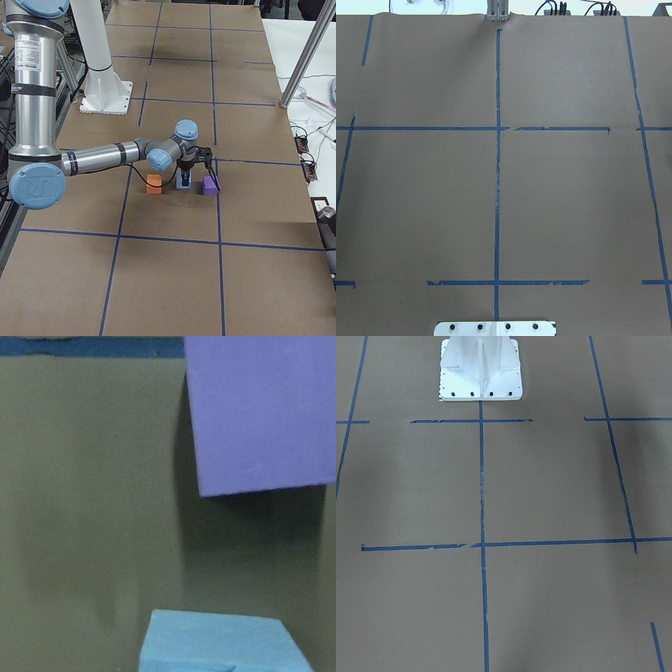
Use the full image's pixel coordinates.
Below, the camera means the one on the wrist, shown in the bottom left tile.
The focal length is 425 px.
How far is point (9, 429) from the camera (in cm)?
19.3
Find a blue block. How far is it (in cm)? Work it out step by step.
Location: (223, 659)
Endpoints: (140, 655), (303, 655)
Size in pixels = 303 - 140 = 163 px
Real size ≈ 5.5 cm
Distance = focal length × real size / size in pixels = 425 × 5.5 / 163 = 14.3 cm
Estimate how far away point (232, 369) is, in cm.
13.2
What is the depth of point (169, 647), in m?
0.143
